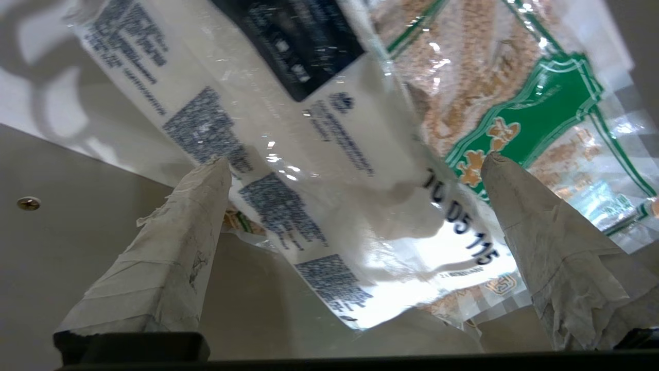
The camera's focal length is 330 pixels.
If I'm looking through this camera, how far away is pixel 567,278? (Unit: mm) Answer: 74
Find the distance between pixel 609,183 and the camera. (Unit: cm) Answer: 24.4
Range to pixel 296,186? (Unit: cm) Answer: 13.7
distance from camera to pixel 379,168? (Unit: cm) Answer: 12.1
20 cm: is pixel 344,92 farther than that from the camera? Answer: no
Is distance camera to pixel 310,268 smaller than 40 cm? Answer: yes
